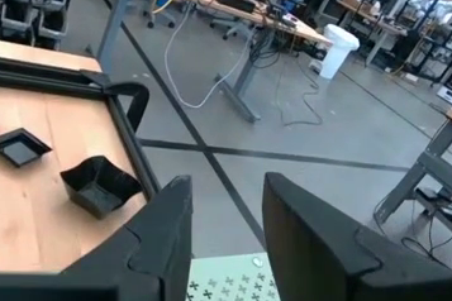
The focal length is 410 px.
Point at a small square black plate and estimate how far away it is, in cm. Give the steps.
Location: (18, 144)
Endpoints: (8, 160), (29, 132)
Size in the image = sqrt((29 - 8)^2 + (160 - 132)^2) = 35 px
Actual size: about 5.0 cm
Distance from the camera = focal length * actual size / size in the image = 410 * 5.0 / 35 = 58.6 cm
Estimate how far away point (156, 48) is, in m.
3.701
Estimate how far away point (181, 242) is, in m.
0.076
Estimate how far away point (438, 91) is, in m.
6.031
